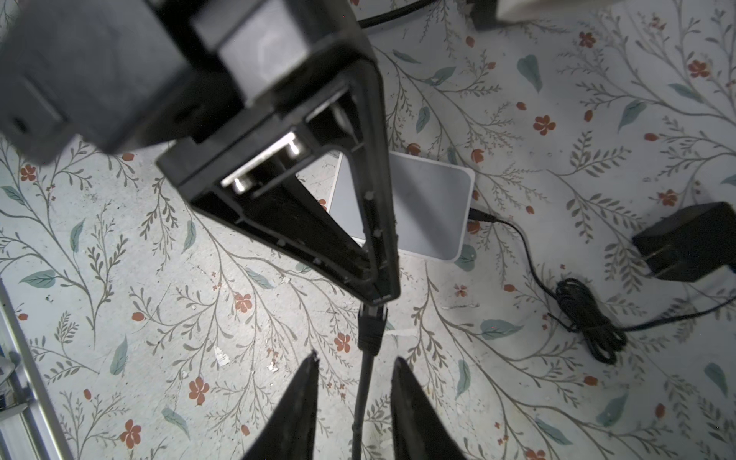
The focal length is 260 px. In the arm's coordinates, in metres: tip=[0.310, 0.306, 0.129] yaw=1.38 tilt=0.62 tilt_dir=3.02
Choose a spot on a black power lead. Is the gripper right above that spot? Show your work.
Black power lead: at (604, 337)
Where the gripper would land: (354, 347)
Offset right in the image ≈ 0.179 m
Offset up in the image ≈ -0.012 m (as if seen from straight overhead; perspective puts the point's pixel above the landing spot)
Image right, in the arm's axes = (cos(yaw), sin(yaw)) = (cos(1.38), sin(1.38)) = (0.190, 0.982)
Image up, in the arm's axes = (-sin(yaw), cos(yaw)) = (-0.982, 0.190)
Move = offset right × image right + offset up × image up = 0.179 × (0.190, 0.982) + (-0.012) × (-0.982, 0.190) = (0.046, 0.173) m
New position = tip + move = (0.310, 0.306) + (0.046, 0.173) = (0.356, 0.479) m
Length of the move = √(0.046² + 0.173²) = 0.179 m
Lined up (within 0.02 m)? 0.179 ≥ 0.02, so no
